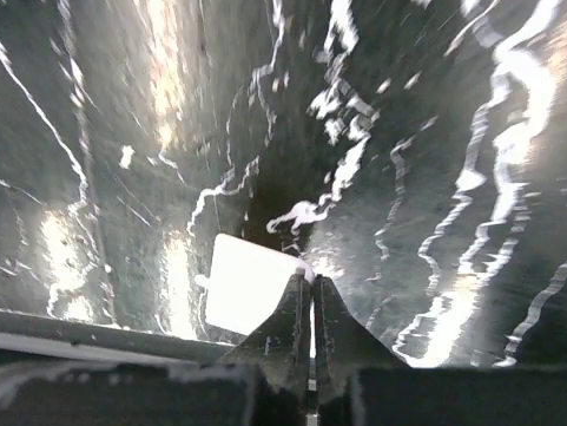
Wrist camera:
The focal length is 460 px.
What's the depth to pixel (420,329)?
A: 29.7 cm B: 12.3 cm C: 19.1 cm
C
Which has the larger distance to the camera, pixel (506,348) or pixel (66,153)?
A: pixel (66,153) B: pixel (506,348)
B
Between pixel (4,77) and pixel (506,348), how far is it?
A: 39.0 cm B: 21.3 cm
B
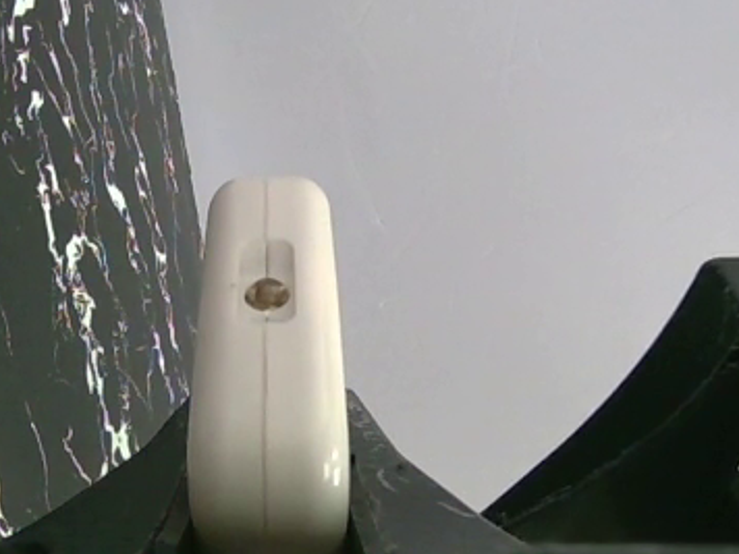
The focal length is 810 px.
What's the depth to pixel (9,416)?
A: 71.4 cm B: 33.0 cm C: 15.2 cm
B
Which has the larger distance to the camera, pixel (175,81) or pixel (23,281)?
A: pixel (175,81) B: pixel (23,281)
A
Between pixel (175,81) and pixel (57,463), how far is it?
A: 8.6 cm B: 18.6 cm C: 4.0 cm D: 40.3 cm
D
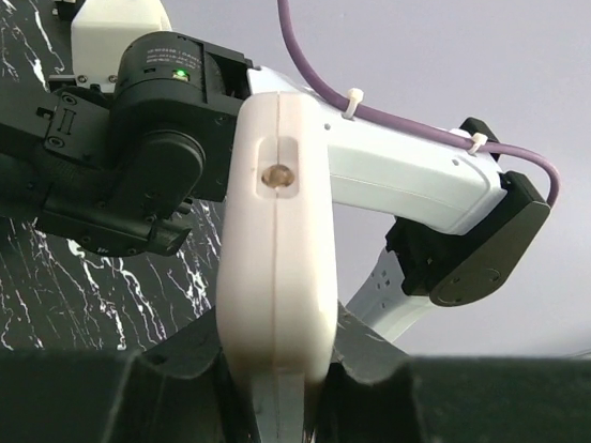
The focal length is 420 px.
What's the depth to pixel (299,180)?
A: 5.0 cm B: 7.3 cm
B
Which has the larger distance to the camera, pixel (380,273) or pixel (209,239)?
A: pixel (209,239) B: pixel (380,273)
A
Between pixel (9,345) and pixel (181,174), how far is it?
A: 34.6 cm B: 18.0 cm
B
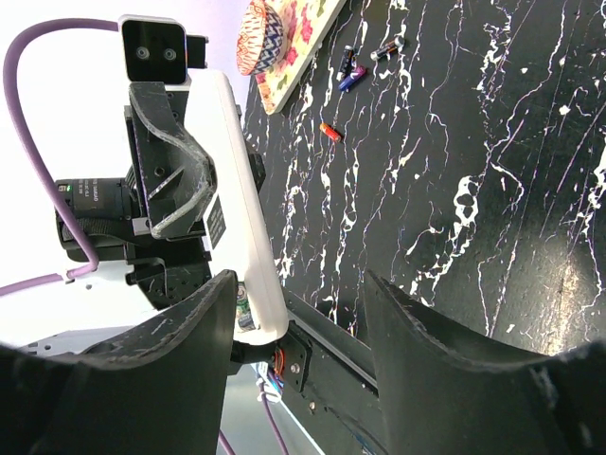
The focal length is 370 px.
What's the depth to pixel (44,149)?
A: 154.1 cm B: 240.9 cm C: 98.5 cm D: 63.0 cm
D
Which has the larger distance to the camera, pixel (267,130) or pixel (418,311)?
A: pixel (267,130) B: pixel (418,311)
A
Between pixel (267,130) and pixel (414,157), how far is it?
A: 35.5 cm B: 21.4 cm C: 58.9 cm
A
